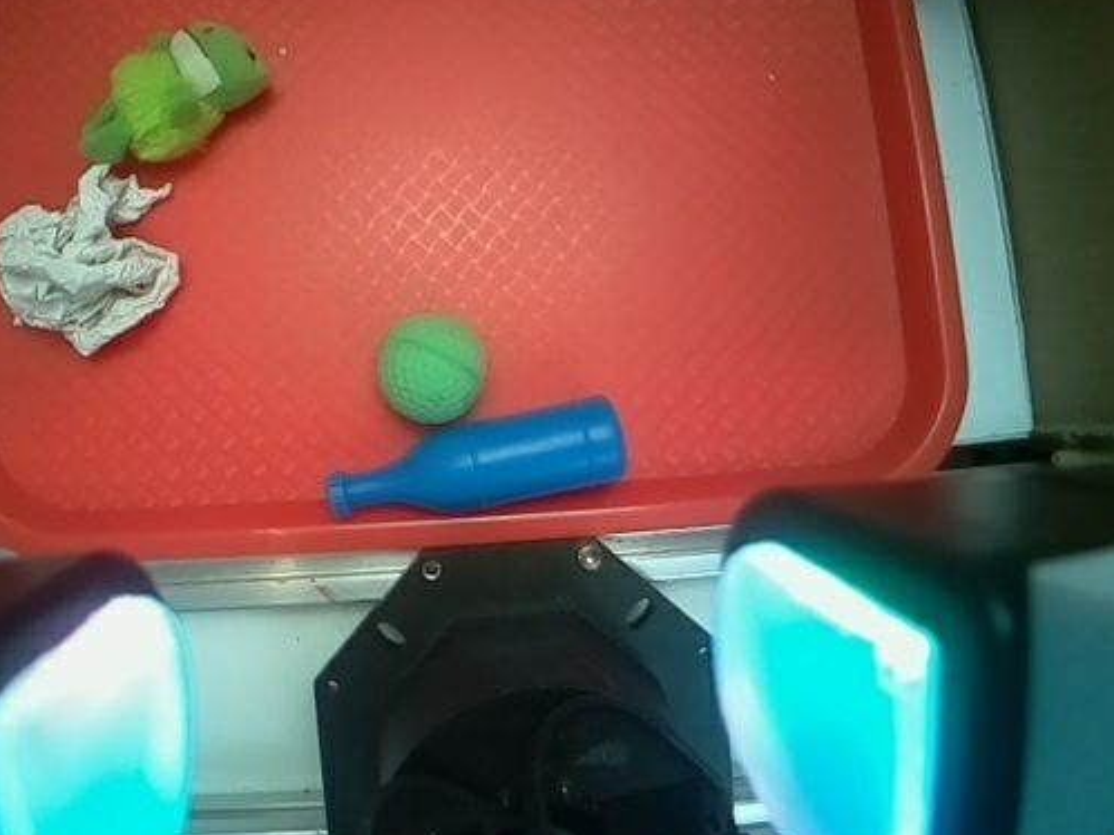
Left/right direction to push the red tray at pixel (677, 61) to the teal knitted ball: left.
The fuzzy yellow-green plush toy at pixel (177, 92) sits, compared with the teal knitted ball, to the left in the photo.
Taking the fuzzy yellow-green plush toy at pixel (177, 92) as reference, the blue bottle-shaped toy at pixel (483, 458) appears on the right side in the photo.
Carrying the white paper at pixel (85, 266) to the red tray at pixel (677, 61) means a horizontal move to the right in the frame.
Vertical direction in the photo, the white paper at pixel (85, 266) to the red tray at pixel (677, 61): up.
